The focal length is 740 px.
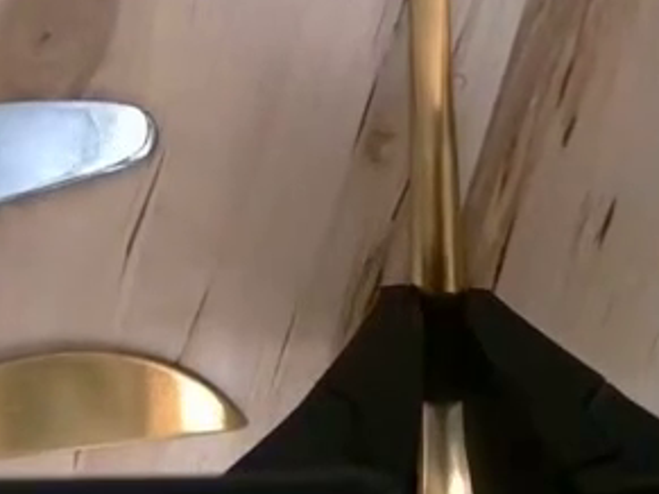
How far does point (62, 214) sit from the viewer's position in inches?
3.67

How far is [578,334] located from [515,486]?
1.14 inches

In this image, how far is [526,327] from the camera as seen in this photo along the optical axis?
0.09 meters

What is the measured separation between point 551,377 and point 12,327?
0.07 metres

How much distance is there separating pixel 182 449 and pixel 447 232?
45mm

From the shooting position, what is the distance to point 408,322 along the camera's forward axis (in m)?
0.09

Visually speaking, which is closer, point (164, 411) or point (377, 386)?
point (377, 386)

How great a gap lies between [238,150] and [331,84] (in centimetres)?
1.4

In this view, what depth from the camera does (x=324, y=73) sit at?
0.289 feet

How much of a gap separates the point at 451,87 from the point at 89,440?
0.06 m

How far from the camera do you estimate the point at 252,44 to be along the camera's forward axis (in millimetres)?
88

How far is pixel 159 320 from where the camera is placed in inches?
3.77

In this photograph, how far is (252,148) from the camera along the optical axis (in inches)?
3.56

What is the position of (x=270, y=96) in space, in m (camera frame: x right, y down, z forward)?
(-0.007, -0.018, 0.089)

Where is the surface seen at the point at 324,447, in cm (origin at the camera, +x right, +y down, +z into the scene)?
(0.0, 1.7, 6.3)

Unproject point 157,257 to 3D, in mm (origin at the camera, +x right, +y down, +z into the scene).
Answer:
(-21, 1, 94)

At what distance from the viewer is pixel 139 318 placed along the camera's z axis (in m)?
0.10

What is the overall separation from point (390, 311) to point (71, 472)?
4.8cm

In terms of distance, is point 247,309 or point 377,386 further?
point 247,309

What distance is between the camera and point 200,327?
0.315ft
